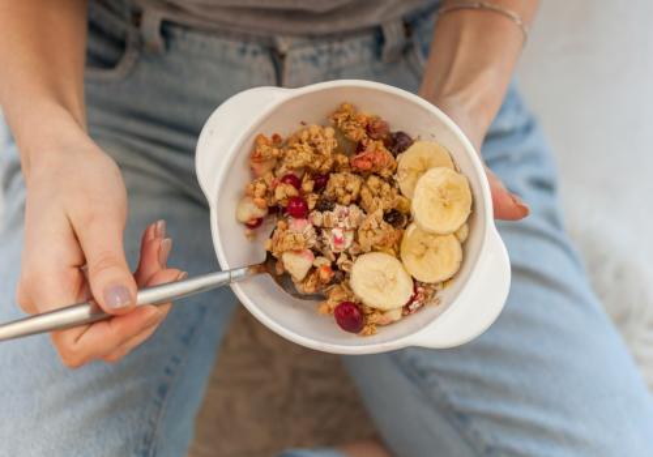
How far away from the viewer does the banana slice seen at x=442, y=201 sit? Maybe 547 millimetres.
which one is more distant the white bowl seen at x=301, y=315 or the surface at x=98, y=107 The surface at x=98, y=107 is further away.
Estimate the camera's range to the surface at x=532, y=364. About 676 millimetres.
